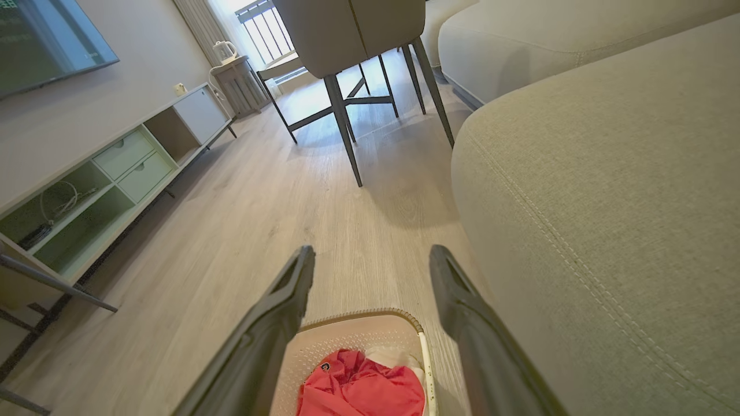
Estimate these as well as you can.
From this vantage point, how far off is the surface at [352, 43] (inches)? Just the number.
34
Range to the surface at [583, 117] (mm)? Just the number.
327
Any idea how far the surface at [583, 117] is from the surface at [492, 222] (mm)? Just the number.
160
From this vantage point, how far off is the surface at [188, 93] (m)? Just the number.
2.20
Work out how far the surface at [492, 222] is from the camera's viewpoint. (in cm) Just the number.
37
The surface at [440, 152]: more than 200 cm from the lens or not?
No
